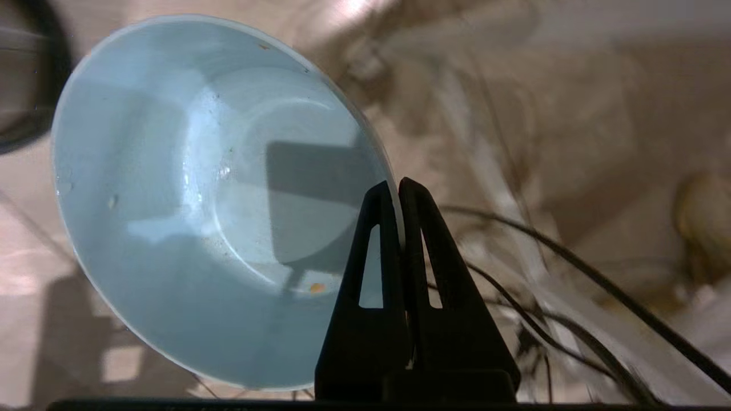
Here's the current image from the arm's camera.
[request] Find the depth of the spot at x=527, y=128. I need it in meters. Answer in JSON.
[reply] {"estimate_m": 0.598}
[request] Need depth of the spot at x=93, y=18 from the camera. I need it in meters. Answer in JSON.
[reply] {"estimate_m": 0.408}
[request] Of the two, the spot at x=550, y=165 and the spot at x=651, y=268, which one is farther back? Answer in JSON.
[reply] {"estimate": "spot at x=651, y=268"}
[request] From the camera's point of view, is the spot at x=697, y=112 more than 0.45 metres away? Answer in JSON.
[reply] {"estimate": true}
